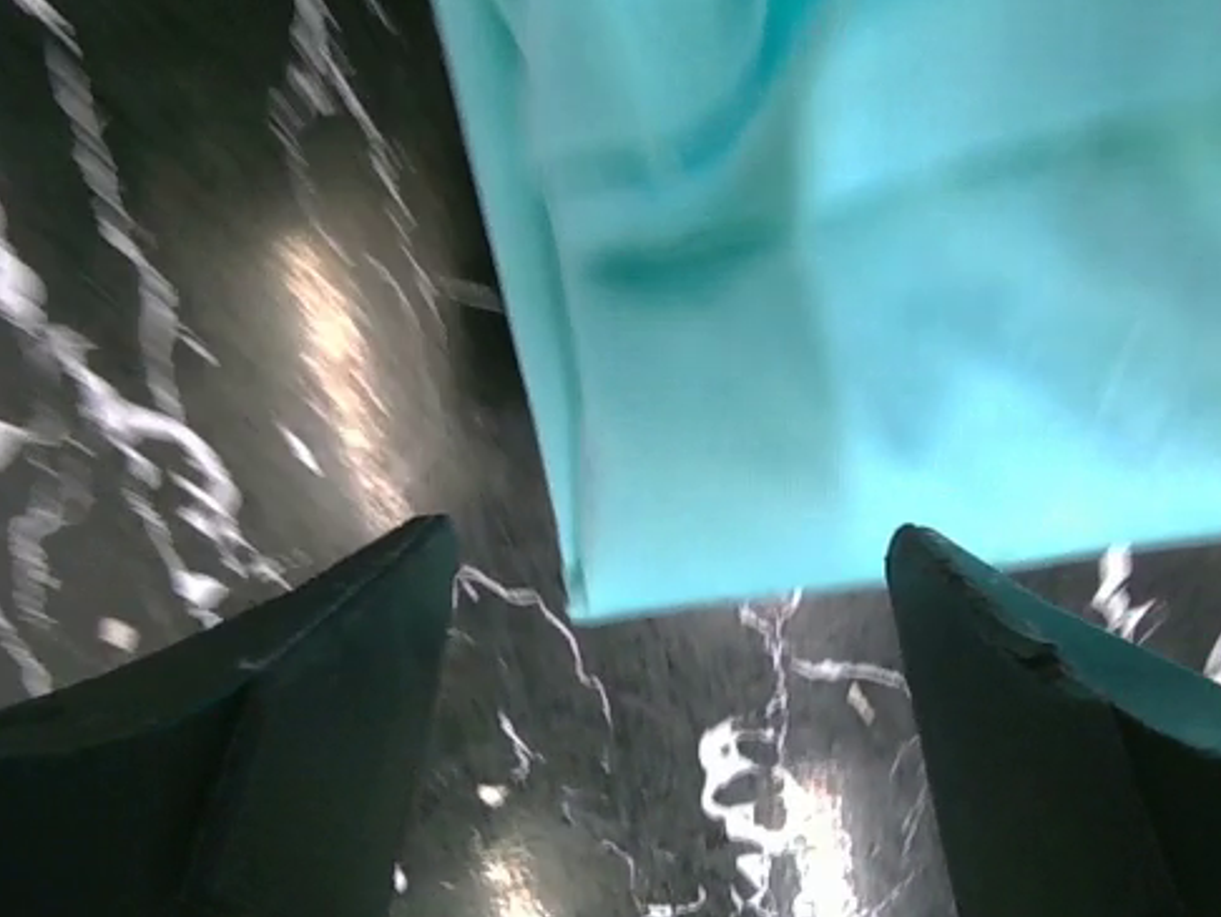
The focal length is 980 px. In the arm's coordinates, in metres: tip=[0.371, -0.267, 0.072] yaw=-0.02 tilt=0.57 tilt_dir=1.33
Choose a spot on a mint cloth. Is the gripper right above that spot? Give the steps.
Mint cloth: at (996, 179)
Spot straight below the gripper: (638, 436)
Offset right in the image: about 0.070 m
Offset up in the image: about 0.051 m
Image right, in the arm's axes = (cos(yaw), sin(yaw)) = (cos(-0.02), sin(-0.02)) = (1.000, -0.020)
Image up, in the arm's axes = (-sin(yaw), cos(yaw)) = (0.020, 1.000)
Move = offset right * image right + offset up * image up = 0.070 * (1.000, -0.020) + 0.051 * (0.020, 1.000) = (0.071, 0.050) m
Goal = tip + move = (0.371, -0.267) + (0.071, 0.050) = (0.442, -0.217) m
Distance to move = sqrt(0.071^2 + 0.050^2) = 0.087 m
Lined up (within 0.02 m)? 0.087 >= 0.02, so no
